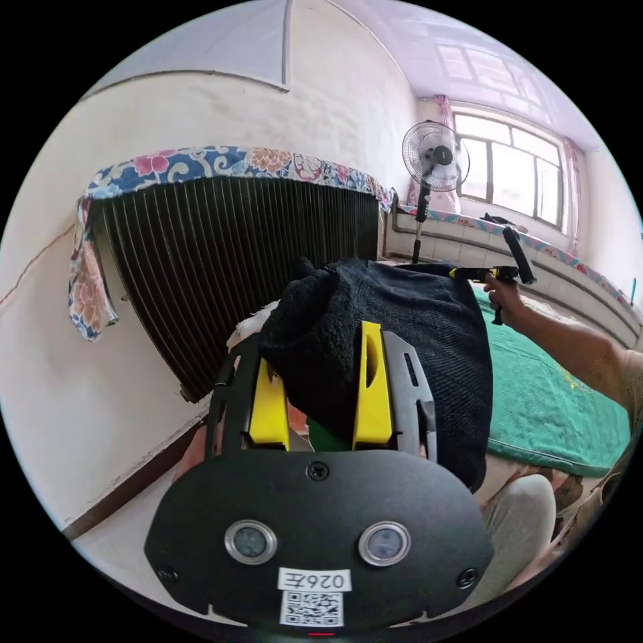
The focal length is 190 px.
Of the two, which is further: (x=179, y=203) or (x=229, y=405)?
(x=179, y=203)

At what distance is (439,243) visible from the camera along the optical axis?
4.648 ft

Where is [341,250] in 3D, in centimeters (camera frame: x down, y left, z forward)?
(-40.0, -8.9, 91.9)

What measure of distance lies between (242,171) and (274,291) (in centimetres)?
41.6

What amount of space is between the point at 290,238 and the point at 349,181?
532mm

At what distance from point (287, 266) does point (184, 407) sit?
73.0cm

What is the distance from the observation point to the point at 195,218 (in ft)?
1.19

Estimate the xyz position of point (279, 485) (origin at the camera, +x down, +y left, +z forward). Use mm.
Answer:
(45, 13, 42)

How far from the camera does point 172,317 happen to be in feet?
1.34

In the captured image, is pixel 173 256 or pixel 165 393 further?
pixel 165 393

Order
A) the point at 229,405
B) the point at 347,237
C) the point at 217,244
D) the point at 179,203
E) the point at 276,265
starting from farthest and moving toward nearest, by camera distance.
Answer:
1. the point at 347,237
2. the point at 276,265
3. the point at 217,244
4. the point at 179,203
5. the point at 229,405

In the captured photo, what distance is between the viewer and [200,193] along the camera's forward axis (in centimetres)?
34.2

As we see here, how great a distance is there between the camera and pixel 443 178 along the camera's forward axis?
0.87m

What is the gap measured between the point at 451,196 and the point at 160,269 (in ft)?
10.07

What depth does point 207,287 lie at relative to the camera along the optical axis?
0.46 metres

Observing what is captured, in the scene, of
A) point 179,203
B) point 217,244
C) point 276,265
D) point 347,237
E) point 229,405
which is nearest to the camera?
point 229,405

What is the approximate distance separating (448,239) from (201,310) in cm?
186.2

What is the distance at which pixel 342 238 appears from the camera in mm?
896

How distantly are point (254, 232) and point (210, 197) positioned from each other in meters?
0.18

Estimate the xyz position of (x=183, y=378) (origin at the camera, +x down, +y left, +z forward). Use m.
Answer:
(0.160, 0.450, 0.488)

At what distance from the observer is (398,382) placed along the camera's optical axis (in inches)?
3.16

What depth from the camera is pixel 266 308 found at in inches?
24.62

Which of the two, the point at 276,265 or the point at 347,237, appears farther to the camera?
the point at 347,237
